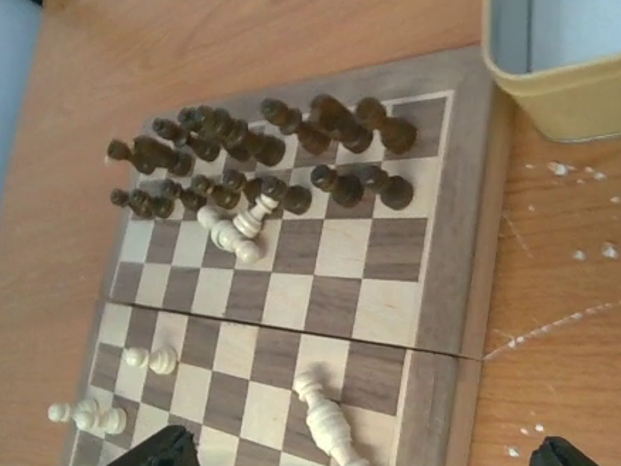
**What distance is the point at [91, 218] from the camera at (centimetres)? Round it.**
It's 51cm away.

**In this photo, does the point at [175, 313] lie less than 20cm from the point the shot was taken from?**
nope

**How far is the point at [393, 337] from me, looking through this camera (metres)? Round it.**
Roughly 0.24m from the viewpoint.

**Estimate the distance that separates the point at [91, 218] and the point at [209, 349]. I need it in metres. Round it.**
Somewhere around 0.24m.

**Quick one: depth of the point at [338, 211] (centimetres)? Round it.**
It's roughly 28cm from the lens.

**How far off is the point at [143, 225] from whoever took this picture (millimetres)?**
Its depth is about 398mm.

